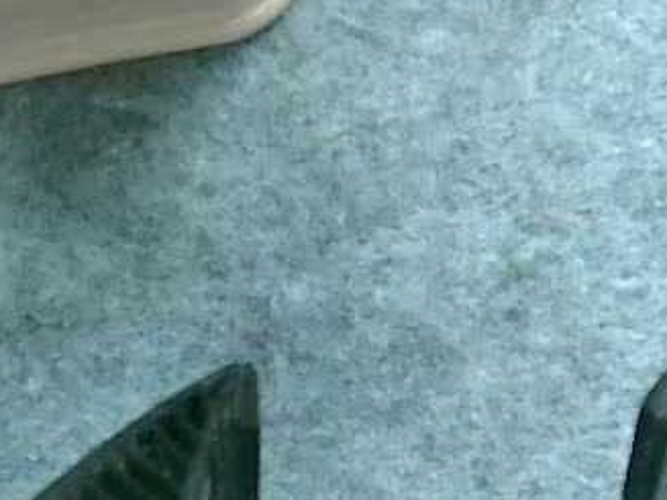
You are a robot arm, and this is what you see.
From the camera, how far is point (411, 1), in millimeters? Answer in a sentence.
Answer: The distance from the camera to point (411, 1) is 156 millimetres.
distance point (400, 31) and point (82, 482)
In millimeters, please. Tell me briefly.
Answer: Straight-line distance, point (400, 31) to point (82, 482): 93 millimetres.
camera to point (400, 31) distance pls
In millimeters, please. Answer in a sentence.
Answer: The estimated depth of point (400, 31) from the camera is 156 millimetres.
